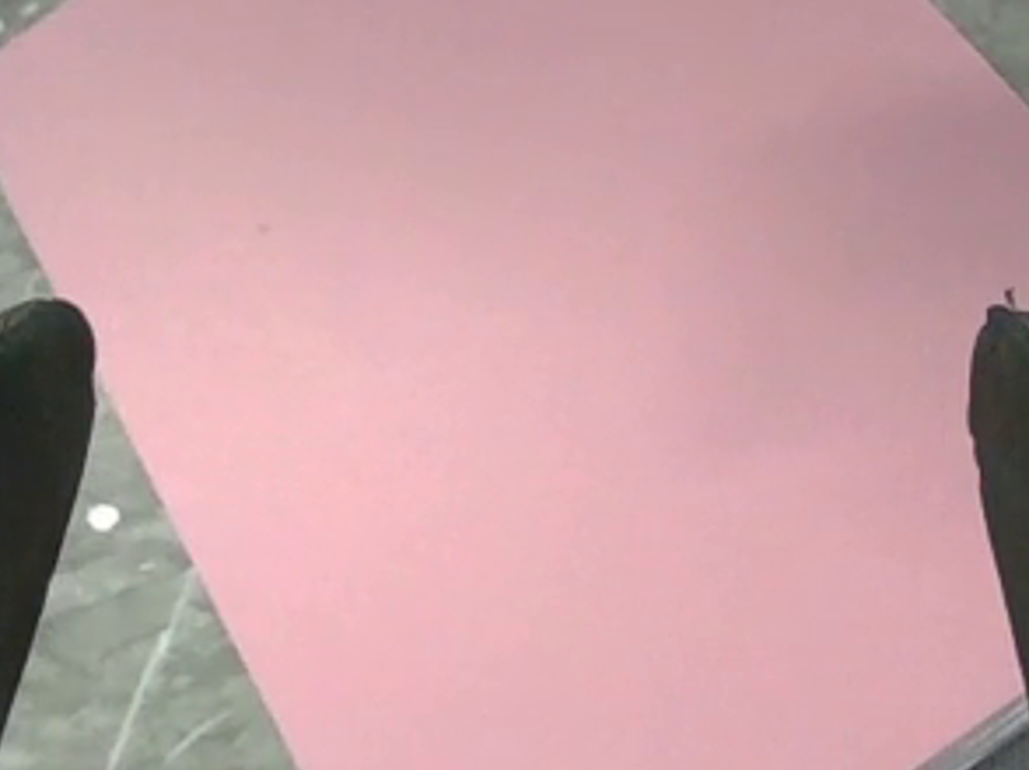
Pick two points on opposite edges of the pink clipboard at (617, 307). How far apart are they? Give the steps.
Real size ≈ 21.9 cm
Edges: (238, 649), (940, 17)
Apparent size = √((940 - 238)² + (649 - 17)²) = 945 px
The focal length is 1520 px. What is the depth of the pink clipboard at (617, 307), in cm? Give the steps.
Depth = focal length · real size / apparent size = 1520 · 21.9 / 945 = 35.2 cm
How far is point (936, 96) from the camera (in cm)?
35.7
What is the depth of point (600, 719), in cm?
32.0
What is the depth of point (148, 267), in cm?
38.2
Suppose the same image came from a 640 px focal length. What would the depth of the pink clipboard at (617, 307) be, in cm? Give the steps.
Depth = focal length · real size / apparent size = 640 · 21.9 / 945 = 14.8 cm
